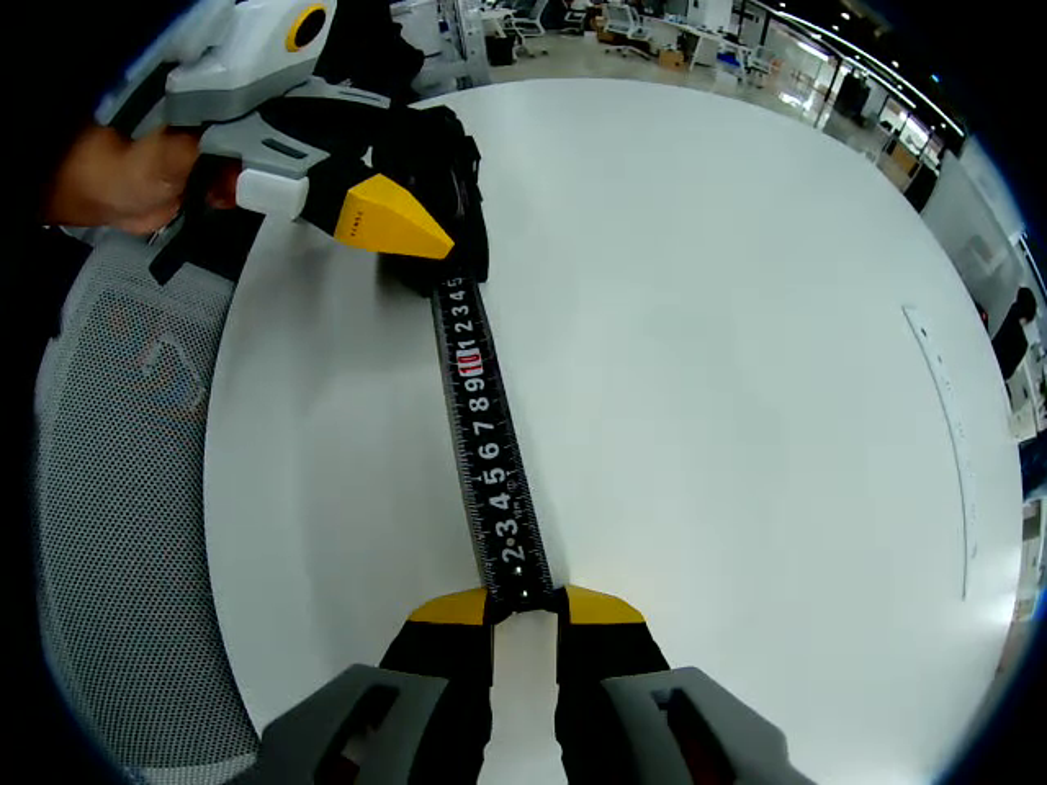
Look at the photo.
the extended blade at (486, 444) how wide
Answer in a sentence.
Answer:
The extended blade at (486, 444) measures 23 millimetres across.
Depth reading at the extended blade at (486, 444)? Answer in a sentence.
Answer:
The depth of the extended blade at (486, 444) is 124 millimetres.
